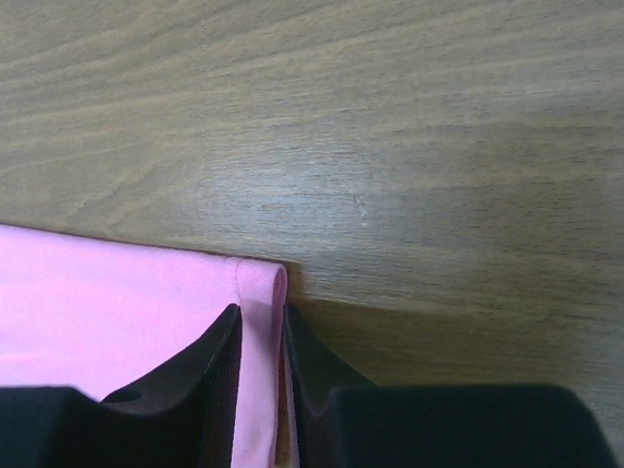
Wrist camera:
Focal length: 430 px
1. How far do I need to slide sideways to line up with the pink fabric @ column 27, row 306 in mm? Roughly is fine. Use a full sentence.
For the fingers to line up with the pink fabric @ column 27, row 306, the hand should shift 130 millimeters left.
